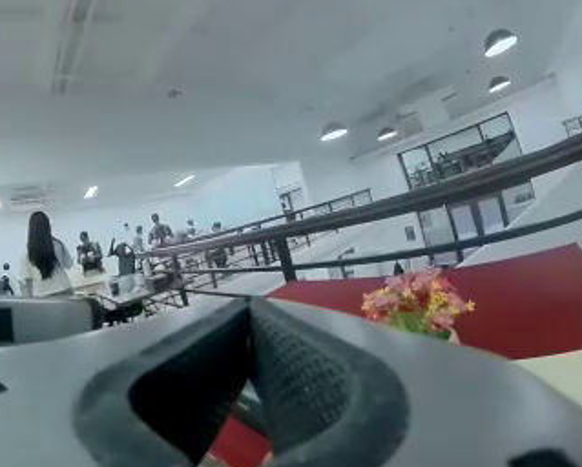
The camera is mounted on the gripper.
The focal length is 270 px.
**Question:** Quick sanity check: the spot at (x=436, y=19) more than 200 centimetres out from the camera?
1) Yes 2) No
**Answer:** 1

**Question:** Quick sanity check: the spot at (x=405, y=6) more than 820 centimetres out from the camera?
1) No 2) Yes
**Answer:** 1

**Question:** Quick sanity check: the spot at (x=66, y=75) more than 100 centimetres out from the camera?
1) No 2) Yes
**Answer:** 2

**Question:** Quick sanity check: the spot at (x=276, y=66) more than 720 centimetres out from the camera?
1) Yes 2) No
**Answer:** 2

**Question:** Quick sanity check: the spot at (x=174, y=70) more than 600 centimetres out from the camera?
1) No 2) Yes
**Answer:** 1

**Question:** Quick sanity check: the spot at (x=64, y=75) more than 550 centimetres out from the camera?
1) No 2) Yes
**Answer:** 1

